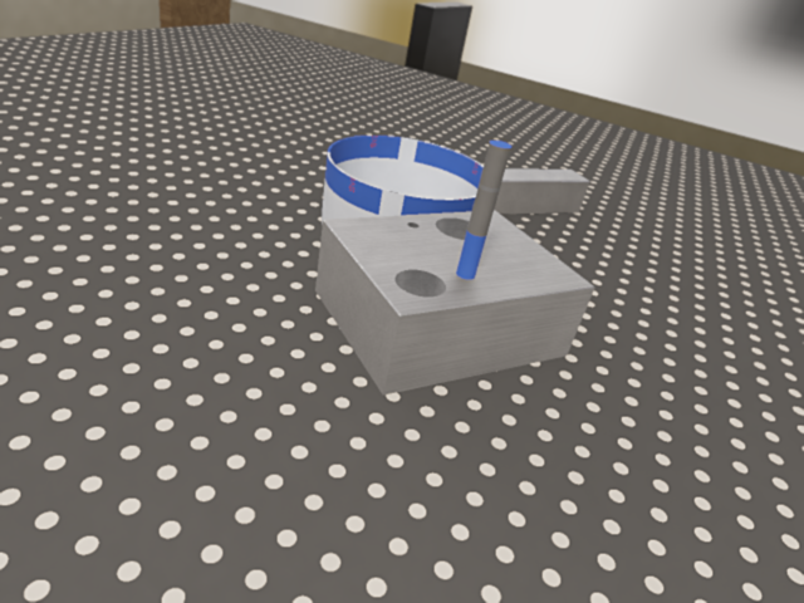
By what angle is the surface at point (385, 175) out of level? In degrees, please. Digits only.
89
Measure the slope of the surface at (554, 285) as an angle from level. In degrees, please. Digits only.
2
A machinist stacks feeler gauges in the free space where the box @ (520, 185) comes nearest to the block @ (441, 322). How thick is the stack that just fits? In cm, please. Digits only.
9
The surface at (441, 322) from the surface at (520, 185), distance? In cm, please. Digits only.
22
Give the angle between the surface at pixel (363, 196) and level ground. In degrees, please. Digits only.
89
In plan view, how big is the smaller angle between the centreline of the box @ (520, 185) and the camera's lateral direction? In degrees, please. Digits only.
24
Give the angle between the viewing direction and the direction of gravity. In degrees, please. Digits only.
58
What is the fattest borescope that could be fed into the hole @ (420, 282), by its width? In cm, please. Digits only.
2
